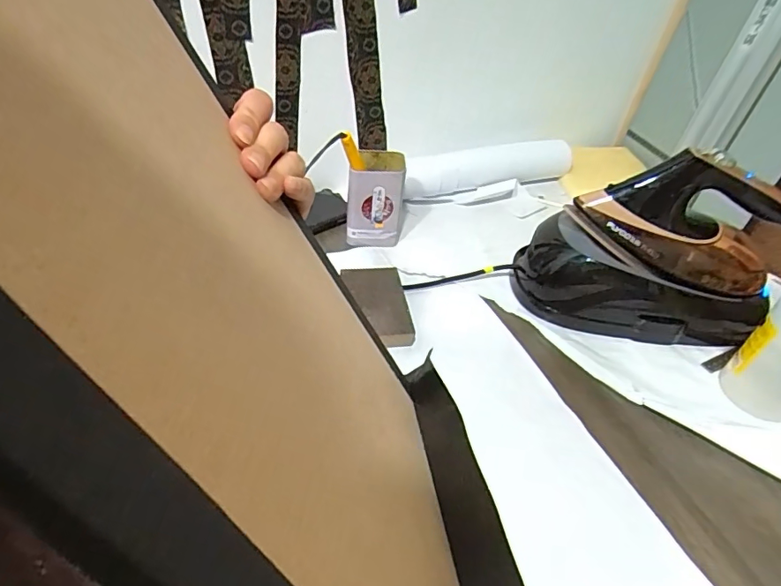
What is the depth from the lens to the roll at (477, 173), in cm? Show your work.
Opposite edges: (405, 182), (572, 157)
True span across the view: about 28.4 cm
Span in the image = sqrt((572 - 405)^2 + (182 - 157)^2) = 169 px
Focal length: about 500 px
Distance from the camera = focal length * true span / span in the image = 500 * 28.4 / 169 = 84.0 cm
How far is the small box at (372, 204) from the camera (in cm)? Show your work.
Opposite edges: (378, 150), (372, 246)
True span across the view: about 13.3 cm
Span in the image = sqrt((378 - 372)^2 + (246 - 150)^2) = 96 px
Distance from the camera = focal length * true span / span in the image = 500 * 13.3 / 96 = 69.3 cm
